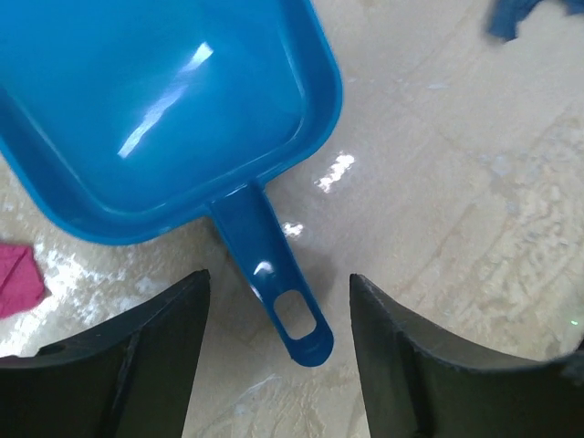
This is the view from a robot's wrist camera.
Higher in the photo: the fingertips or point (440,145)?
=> Point (440,145) is higher in the photo.
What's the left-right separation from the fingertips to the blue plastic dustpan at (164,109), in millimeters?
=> 44 millimeters left, roughly.
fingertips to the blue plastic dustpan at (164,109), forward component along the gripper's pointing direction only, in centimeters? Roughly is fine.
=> Something like 5 centimeters.
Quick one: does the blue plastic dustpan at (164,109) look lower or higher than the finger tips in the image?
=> In the image, the blue plastic dustpan at (164,109) appears higher than the finger tips.
